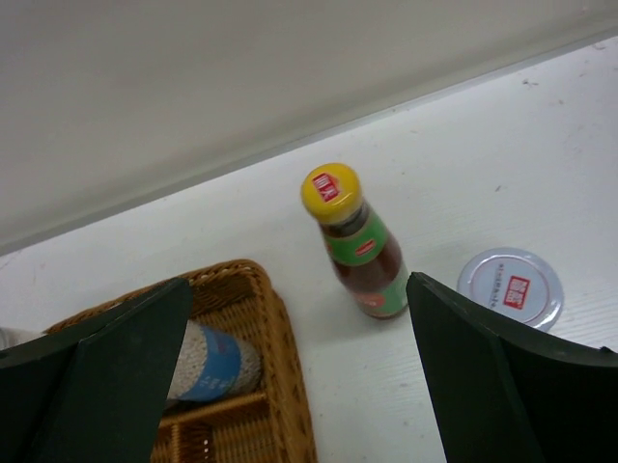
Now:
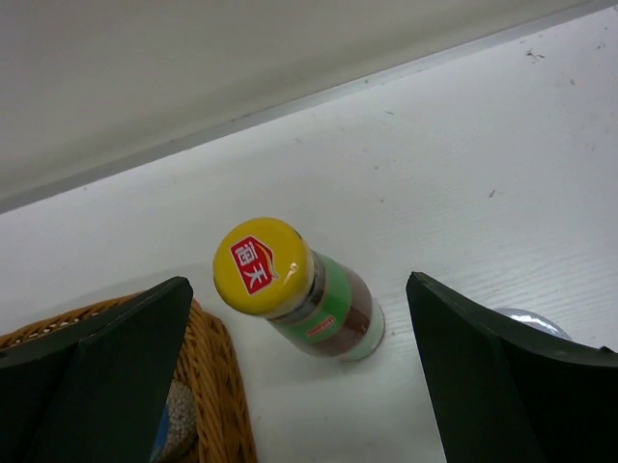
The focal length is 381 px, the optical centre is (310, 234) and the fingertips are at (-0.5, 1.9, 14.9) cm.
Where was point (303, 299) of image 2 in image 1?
[351, 217]
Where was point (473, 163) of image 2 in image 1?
[482, 166]
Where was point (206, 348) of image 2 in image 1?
[272, 302]
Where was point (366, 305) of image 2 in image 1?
[395, 253]
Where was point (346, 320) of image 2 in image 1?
[381, 253]
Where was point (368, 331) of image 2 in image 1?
[397, 278]
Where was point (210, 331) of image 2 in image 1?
[273, 294]
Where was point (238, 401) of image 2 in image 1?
[293, 353]
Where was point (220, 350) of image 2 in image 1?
[279, 312]
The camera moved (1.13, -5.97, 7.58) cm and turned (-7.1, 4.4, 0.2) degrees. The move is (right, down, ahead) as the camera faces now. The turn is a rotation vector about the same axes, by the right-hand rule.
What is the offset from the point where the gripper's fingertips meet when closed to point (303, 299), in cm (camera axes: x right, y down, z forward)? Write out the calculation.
In image 1: (351, 217)
Lens distortion: small
Corrected for the turn = (351, 217) rotated by (7.1, -4.4, -0.2) degrees = (322, 169)
Parallax in y = 169 − 299 = -130 px
Pixels from centre = 169 − 234 = -65 px
Depth = (focal length × move down − pixels from centre × move ahead) / parallax = (381 × (-5.97) − (-65) × 7.58) / (-130) = (-2274.57 − (-492.7)) / (-130) = -1781.87 / (-130) = 13.7 cm
Right of the camera = (x − centre x) × depth / focal length = (303 − 310) × 13.7 / 381 = -0.3 cm
Down from the camera = (y − centre y) × depth / focal length = (299 − 234) × 13.7 / 381 = 2.3 cm
Offset = (right, down, depth) − fingertips = (-0.3, 2.3, 13.7) − (-0.5, 1.9, 14.9) = (0.2, 0.4, -1.2) cm
Between the fingers? yes
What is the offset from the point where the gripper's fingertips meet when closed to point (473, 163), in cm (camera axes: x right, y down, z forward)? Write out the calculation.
In image 1: (482, 166)
Lens distortion: small
Corrected for the turn = (482, 166) rotated by (7.1, -4.4, -0.2) degrees = (452, 118)
Parallax in y = 118 − 163 = -45 px
Pixels from centre = 118 − 234 = -116 px
Depth = (focal length × move down − pixels from centre × move ahead) / parallax = (381 × (-5.97) − (-116) × 7.58) / (-45) = (-2274.57 − (-879.28)) / (-45) = -1395.29 / (-45) = 31.0 cm
Right of the camera = (x − centre x) × depth / focal length = (473 − 310) × 31.0 / 381 = 13.3 cm
Down from the camera = (y − centre y) × depth / focal length = (163 − 234) × 31.0 / 381 = -5.8 cm
Offset = (right, down, depth) − fingertips = (13.3, -5.8, 31.0) − (-0.5, 1.9, 14.9) = (13.8, -7.7, 16.1) cm
Between the fingers? no
